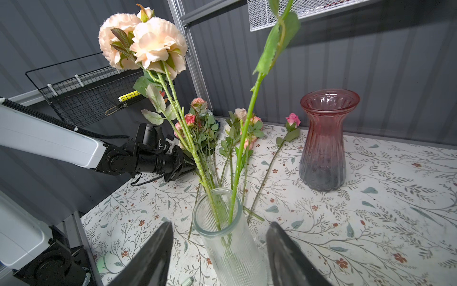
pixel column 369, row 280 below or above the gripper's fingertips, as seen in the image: below
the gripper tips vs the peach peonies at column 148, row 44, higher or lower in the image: lower
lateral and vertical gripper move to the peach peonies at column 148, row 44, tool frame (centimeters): 9.4 left, then 9.7 up
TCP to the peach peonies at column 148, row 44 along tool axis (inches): 7.4
